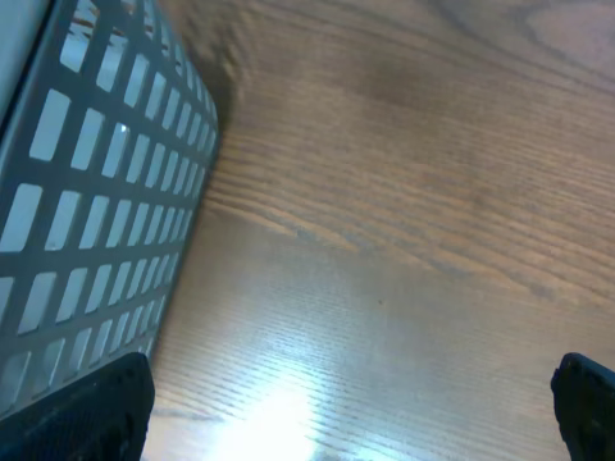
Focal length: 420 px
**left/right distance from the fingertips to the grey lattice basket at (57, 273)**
Left 13.2 centimetres

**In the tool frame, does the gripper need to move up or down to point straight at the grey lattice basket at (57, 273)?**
Down

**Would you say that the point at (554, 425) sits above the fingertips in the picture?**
No

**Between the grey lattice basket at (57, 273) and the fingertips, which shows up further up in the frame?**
The grey lattice basket at (57, 273)

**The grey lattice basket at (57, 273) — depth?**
18.8 centimetres

